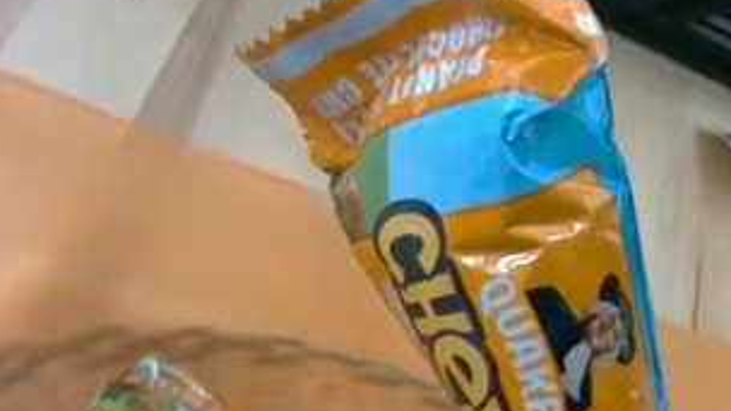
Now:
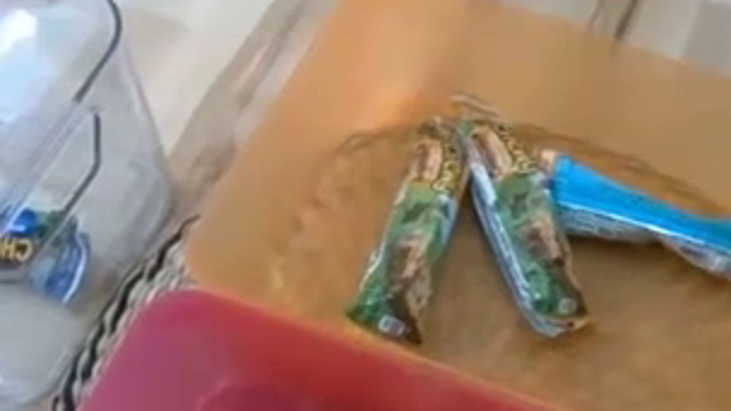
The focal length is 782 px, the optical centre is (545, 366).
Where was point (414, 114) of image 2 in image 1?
[41, 322]
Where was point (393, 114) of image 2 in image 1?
out of view
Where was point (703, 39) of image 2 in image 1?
hidden
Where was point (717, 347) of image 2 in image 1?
out of view
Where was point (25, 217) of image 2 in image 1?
out of view
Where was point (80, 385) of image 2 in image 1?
out of view
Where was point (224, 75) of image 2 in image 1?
out of view
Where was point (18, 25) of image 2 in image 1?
out of view
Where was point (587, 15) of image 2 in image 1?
hidden
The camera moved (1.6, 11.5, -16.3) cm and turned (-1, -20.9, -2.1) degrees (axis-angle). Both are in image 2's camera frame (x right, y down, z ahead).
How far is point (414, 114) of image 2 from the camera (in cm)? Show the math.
In image 1: (41, 322)
Lens distortion: small
With the camera's turn undone = (41, 322) rotated by (1, 20.9, 2.1) degrees = (382, 304)
Disparity in y = 304 − 114 = 190 px
Pixels from centre = 304 − 366 = -62 px
Depth = (focal length × move down − pixels from centre × move ahead) ÷ disparity = (782 × 11.5 − (-62) × (-16.3)) ÷ 190 = (8993 − 1010.6) ÷ 190 = 7982.4 ÷ 190 = 42.0 cm
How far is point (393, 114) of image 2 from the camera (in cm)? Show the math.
In image 1: out of view, so can't triangulate
Depth ≈ 41.6 cm
